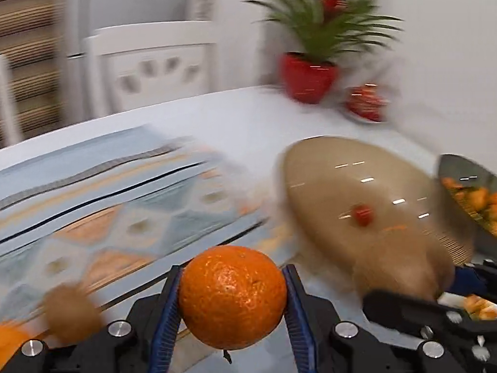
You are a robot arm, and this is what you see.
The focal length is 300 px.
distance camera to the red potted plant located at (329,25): 59 cm.
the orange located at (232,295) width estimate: 4 cm.
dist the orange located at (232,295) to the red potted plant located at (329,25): 70 cm.
